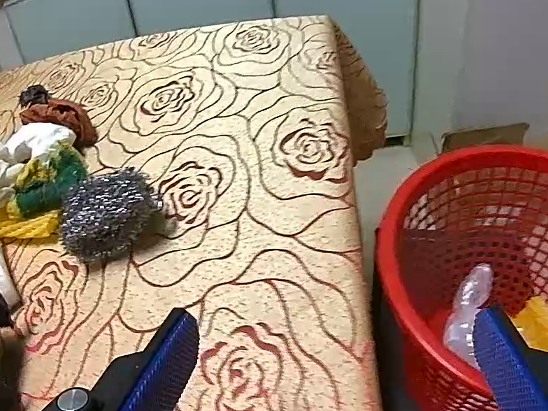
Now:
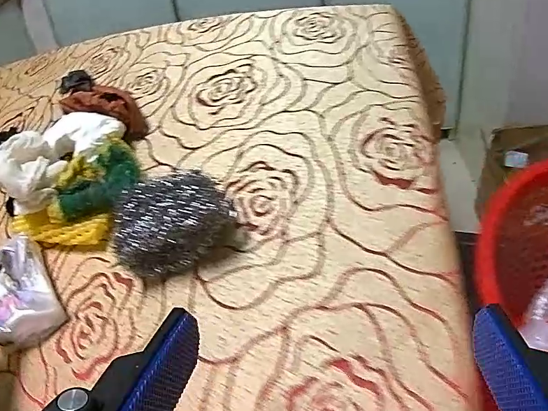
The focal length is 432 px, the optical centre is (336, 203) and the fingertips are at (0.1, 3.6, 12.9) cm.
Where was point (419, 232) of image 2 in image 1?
[326, 216]
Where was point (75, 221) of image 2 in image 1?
[30, 217]
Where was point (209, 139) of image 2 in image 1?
[149, 144]
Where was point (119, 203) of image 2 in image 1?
[66, 199]
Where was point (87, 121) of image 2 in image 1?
[42, 130]
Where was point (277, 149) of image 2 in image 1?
[206, 150]
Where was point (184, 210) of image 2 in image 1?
[117, 200]
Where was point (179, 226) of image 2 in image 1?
[113, 214]
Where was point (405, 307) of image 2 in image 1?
[307, 281]
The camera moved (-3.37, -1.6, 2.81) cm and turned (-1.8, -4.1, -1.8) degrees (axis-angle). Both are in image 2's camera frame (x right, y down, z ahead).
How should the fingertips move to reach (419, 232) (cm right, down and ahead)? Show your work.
Same point in image 1: (326, 216)
Lens distortion: small
With the camera's turn undone = (326, 216) rotated by (1.8, 4.1, 1.8) degrees = (357, 203)
Parallax in x = 357 - 419 = -62 px
Pixels from centre = 357 - 336 = 21 px
Depth = (focal length · move right - pixels from centre · move ahead) / parallax = (432 · (-3.37) - 21 · 2.81) / (-62) = (-1455.84 - 59.01) / (-62) = -1514.85 / (-62) = 24.4 cm
Right of the camera = (x - centre x) · depth / focal length = (419 - 336) · 24.4 / 432 = 4.7 cm
Down from the camera = (y - centre y) · depth / focal length = (232 - 203) · 24.4 / 432 = 1.6 cm
From the fingertips = (right, down, depth) - fingertips = (4.7, 1.6, 24.4) - (0.1, 3.6, 12.9) = (4.6, -2.0, 11.5) cm
Between the fingers? no
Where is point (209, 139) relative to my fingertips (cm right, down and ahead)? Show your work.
Same point in image 1: (149, 144)
Lens distortion: too large to triangulate
Estimated depth ≈ 31.1 cm
Right of the camera ≈ -9.5 cm
Down from the camera ≈ -4.8 cm
From the fingertips = (right, down, depth) - fingertips = (-9.5, -4.8, 31.1) - (0.1, 3.6, 12.9) = (-9.6, -8.4, 18.2) cm
Between the fingers? no
